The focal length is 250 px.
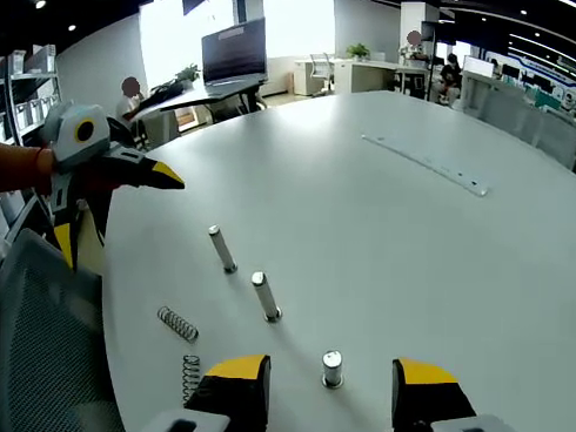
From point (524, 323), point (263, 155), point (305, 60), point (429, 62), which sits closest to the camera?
point (524, 323)

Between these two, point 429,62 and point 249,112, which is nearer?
point 249,112

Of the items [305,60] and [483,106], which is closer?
[483,106]

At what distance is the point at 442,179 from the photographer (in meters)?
0.371

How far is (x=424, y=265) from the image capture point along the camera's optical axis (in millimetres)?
236

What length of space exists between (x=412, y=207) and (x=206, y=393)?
0.331m

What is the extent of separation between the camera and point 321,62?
3.716m

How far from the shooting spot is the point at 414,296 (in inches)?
8.26

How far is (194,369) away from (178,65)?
428.2 cm

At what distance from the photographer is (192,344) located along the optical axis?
0.653ft

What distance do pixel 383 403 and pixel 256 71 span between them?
3.164ft

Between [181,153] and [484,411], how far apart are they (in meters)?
0.722

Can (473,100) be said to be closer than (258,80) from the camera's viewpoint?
No

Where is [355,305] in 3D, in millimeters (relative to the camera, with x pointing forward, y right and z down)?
(213, 61, 83)

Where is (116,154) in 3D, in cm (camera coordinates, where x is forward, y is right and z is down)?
(24.8, -21.2, -8.0)

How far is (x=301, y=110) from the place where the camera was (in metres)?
0.755

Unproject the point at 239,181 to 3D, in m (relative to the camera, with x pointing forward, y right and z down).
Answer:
(0.420, -0.084, -0.060)

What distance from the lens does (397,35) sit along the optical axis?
4325 mm

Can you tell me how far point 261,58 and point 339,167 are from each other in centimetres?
62.1

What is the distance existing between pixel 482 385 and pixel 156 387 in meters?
0.288

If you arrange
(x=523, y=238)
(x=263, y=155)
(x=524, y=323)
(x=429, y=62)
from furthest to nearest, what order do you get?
(x=429, y=62), (x=263, y=155), (x=523, y=238), (x=524, y=323)

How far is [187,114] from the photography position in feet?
11.871

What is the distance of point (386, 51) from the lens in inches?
175.98
